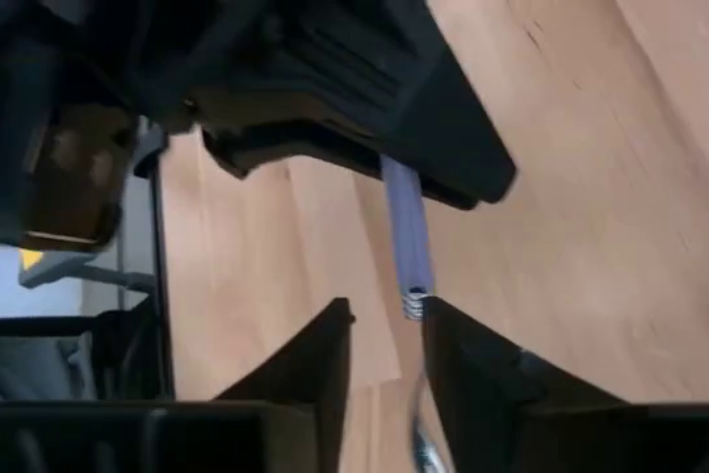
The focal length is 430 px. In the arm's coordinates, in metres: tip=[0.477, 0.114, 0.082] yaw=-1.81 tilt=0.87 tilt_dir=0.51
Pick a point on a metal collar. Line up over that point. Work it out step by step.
Metal collar: pixel (416, 305)
Spot straight below the gripper: (508, 322)
Offset right in the image ≈ 0.006 m (as if seen from straight overhead; perspective puts the point's pixel left of the landing spot)
Offset up in the image ≈ 0.001 m
Image right, in the arm's axes = (cos(yaw), sin(yaw)) = (cos(-1.81), sin(-1.81)) = (-0.237, -0.972)
Image up, in the arm's axes = (-sin(yaw), cos(yaw)) = (0.972, -0.237)
Move = offset right × image right + offset up × image up = 0.006 × (-0.237, -0.972) + 0.001 × (0.972, -0.237) = (0.000, -0.006) m
Target = tip + move = (0.477, 0.114) + (0.000, -0.006) = (0.477, 0.108) m
Length of the move = √(0.000² + (-0.006)²) = 0.006 m
Lined up already (within 0.02 m)? 0.006 < 0.02, so yes
